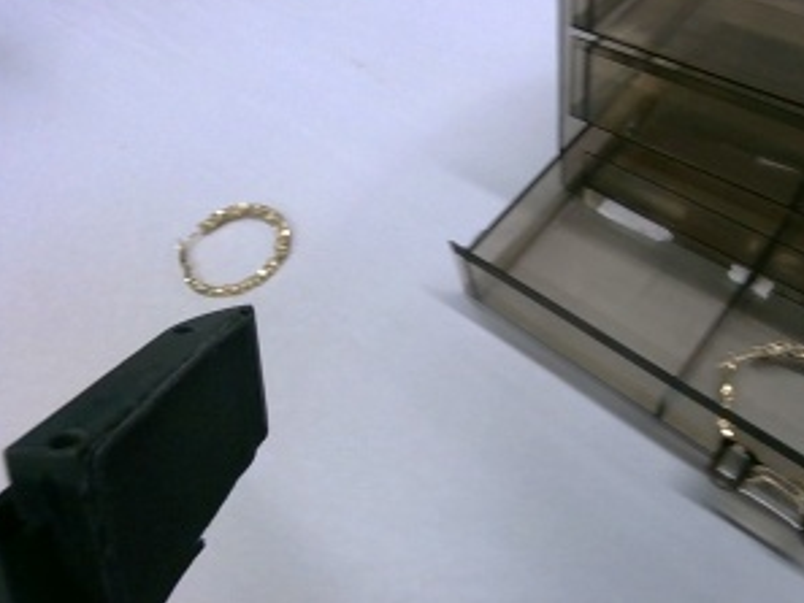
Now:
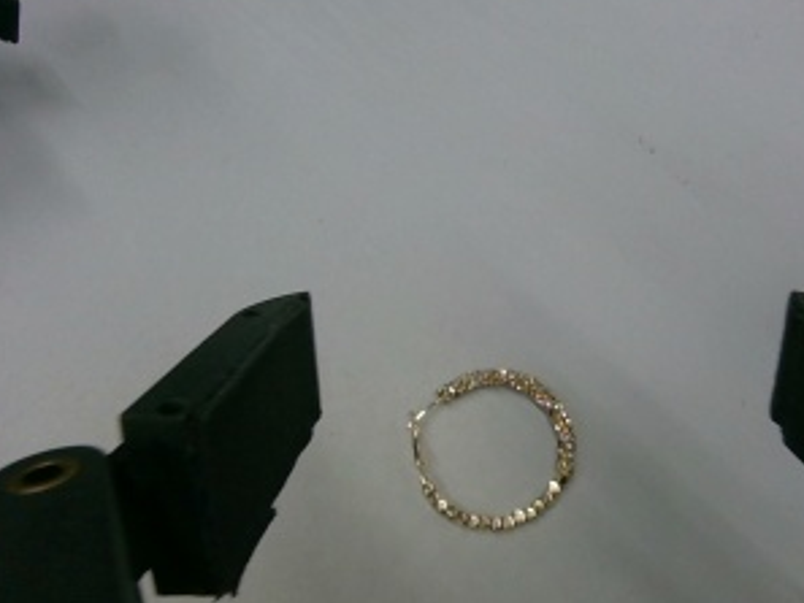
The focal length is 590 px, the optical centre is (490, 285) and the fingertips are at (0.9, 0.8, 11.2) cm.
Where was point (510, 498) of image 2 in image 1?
[244, 275]
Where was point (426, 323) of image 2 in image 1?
[195, 191]
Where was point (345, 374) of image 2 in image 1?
[138, 231]
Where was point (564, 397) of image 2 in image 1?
[286, 215]
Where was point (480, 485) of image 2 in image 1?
[225, 272]
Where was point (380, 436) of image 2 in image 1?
[159, 260]
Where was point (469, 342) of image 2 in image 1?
[225, 197]
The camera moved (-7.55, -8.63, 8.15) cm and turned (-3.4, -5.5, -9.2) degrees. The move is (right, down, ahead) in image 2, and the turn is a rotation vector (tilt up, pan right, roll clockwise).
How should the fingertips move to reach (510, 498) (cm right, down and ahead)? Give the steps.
Match in image 1: (244, 275)
Lens distortion: small
Corrected for the turn = (244, 275) rotated by (3.4, 5.5, 9.2) degrees = (314, 207)
Parallax in y = 207 - 498 = -291 px
Pixels from centre = 207 - 285 = -78 px
Depth = (focal length × move down - pixels from centre × move ahead) / parallax = (590 × (-8.63) - (-78) × 8.15) / (-291) = (-5091.7 - (-635.7)) / (-291) = -4456 / (-291) = 15.3 cm
Right of the camera = (x - centre x) × depth / focal length = (510 - 490) × 15.3 / 590 = 0.5 cm
Down from the camera = (y - centre y) × depth / focal length = (498 - 285) × 15.3 / 590 = 5.5 cm
Offset = (right, down, depth) - fingertips = (0.5, 5.5, 15.3) - (0.9, 0.8, 11.2) = (-0.4, 4.7, 4.1) cm
Between the fingers? no
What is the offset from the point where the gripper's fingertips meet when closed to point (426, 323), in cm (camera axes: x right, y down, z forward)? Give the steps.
Match in image 1: (195, 191)
Lens distortion: small
Corrected for the turn = (195, 191) rotated by (3.4, 5.5, 9.2) degrees = (280, 119)
Parallax in y = 119 - 323 = -204 px
Pixels from centre = 119 - 285 = -166 px
Depth = (focal length × move down - pixels from centre × move ahead) / parallax = (590 × (-8.63) - (-166) × 8.15) / (-204) = (-5091.7 - (-1352.9)) / (-204) = -3738.8 / (-204) = 18.3 cm
Right of the camera = (x - centre x) × depth / focal length = (426 - 490) × 18.3 / 590 = -2.0 cm
Down from the camera = (y - centre y) × depth / focal length = (323 - 285) × 18.3 / 590 = 1.2 cm
Offset = (right, down, depth) - fingertips = (-2.0, 1.2, 18.3) - (0.9, 0.8, 11.2) = (-2.9, 0.4, 7.1) cm
Between the fingers? no
